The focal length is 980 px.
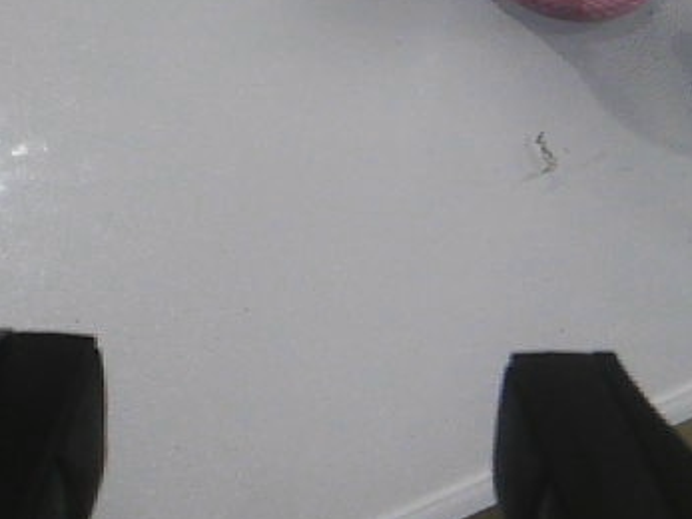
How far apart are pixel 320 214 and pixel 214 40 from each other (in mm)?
82

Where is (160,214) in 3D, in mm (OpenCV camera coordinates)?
(-63, -15, 332)

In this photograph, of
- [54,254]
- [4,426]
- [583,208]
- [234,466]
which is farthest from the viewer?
[583,208]

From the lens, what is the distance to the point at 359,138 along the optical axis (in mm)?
353

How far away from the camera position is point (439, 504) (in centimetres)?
30.5

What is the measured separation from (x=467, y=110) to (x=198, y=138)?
10.0 centimetres

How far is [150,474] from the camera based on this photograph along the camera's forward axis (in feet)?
0.97

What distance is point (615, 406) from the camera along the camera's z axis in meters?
0.10

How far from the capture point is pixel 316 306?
32.5 centimetres

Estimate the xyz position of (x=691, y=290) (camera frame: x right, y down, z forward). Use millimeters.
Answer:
(118, 10, 343)

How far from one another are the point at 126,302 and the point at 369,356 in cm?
8.1

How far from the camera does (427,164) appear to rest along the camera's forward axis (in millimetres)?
352

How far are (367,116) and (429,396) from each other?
0.11 meters

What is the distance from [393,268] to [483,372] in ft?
0.15

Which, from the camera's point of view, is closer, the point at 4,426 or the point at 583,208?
the point at 4,426

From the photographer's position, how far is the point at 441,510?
0.998ft

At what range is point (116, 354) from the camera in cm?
31.0

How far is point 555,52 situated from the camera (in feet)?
1.24

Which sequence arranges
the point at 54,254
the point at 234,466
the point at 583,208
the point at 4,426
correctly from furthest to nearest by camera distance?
1. the point at 583,208
2. the point at 54,254
3. the point at 234,466
4. the point at 4,426

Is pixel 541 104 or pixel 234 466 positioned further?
pixel 541 104

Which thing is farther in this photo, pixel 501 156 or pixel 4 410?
pixel 501 156

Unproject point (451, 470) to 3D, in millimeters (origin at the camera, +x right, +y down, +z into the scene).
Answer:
(32, 64, 308)
